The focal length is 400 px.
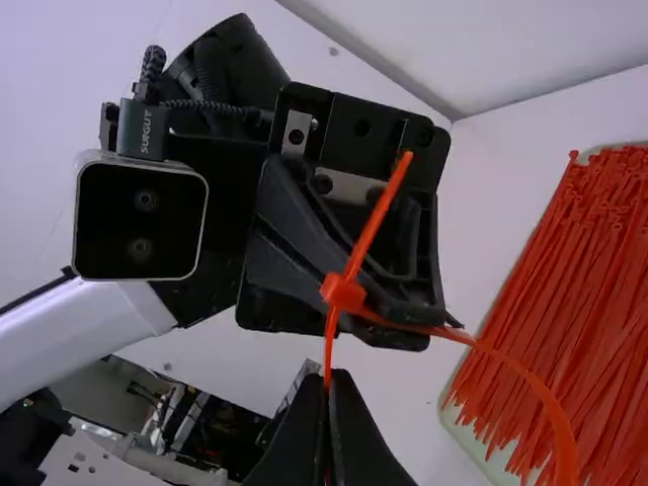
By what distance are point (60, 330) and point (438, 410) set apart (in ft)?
1.37

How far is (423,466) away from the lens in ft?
1.56

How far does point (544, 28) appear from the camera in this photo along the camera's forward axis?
1.740 feet

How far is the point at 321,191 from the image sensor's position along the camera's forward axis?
0.14 meters

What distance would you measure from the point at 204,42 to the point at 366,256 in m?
0.16

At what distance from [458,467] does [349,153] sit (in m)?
0.41

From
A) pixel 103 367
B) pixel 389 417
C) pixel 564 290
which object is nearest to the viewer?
pixel 564 290

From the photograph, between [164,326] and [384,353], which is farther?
[384,353]

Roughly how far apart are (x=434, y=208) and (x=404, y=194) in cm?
1.2

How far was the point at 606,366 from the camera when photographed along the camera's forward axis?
331 millimetres

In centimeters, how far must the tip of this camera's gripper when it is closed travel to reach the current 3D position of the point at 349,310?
2.2

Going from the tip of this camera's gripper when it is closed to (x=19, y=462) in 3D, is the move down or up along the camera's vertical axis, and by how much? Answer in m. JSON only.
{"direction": "down", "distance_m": 0.126}

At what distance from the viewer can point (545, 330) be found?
405 millimetres

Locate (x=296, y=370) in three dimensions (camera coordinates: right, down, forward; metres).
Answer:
(-0.064, 0.270, 0.877)

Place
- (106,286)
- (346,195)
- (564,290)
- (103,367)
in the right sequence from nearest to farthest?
1. (346,195)
2. (106,286)
3. (564,290)
4. (103,367)

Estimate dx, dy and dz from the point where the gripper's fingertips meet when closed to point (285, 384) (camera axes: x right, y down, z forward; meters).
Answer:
(-0.090, 0.267, 0.781)

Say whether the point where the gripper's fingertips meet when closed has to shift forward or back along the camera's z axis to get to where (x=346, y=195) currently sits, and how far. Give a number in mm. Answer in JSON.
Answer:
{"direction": "forward", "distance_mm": 47}

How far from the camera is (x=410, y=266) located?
4.22 inches

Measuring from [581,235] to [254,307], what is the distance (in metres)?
0.40

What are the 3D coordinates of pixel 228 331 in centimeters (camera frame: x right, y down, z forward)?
(-20.3, 17.6, 83.0)

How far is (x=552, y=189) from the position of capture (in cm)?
50.3

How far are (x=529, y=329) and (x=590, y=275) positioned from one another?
0.272 ft

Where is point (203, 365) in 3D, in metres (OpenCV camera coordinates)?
(-0.256, 0.246, 0.830)

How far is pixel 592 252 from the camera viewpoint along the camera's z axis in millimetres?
395

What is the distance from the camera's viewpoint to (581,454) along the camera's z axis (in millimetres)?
320

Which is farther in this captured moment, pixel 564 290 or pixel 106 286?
pixel 564 290

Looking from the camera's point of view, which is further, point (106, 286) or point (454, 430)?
point (454, 430)
